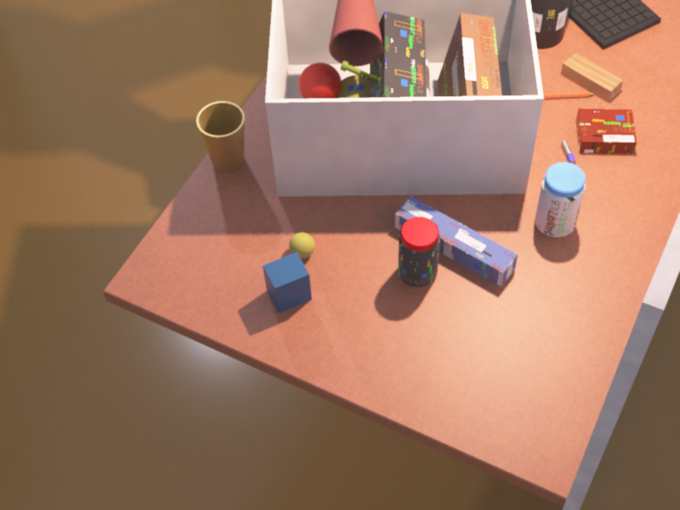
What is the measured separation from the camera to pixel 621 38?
185.4 cm

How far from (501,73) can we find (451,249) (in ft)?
1.336

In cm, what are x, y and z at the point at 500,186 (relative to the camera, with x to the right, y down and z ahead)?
(25.5, -10.9, 165.8)

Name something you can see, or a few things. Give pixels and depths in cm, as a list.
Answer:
- cup (355, 41): 168.3 cm
- ball (302, 245): 158.4 cm

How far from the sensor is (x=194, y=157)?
2638mm

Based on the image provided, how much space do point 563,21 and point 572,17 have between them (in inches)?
2.95

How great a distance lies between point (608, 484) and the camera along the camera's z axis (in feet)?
6.909

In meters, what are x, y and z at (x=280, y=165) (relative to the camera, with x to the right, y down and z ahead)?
(-0.092, -0.140, 1.622)

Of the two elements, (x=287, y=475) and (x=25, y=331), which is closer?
(x=287, y=475)

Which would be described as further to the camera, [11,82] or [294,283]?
[11,82]

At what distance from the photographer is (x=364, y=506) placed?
6.880 ft

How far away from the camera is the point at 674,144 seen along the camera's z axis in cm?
172.2

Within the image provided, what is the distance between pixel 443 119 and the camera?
1.531 meters

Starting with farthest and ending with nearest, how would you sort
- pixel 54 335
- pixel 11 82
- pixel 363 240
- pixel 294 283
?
pixel 11 82 → pixel 54 335 → pixel 363 240 → pixel 294 283

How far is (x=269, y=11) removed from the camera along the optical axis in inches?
115.65

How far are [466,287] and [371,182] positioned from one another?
231mm

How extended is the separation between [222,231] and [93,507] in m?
0.786

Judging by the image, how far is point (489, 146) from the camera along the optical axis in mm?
1579
